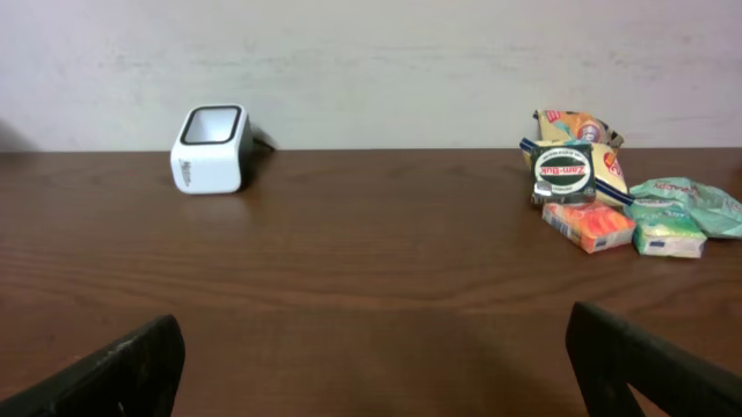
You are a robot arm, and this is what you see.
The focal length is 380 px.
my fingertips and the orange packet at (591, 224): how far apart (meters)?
Approximately 0.36 meters.
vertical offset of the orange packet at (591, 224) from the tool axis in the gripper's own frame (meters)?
0.10 meters down.
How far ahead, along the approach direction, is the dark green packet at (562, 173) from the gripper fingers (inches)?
Approximately 13 inches.
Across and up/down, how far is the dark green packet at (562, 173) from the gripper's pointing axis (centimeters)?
21 centimeters to the right, then 7 centimeters down.
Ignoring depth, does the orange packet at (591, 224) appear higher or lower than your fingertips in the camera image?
Higher.
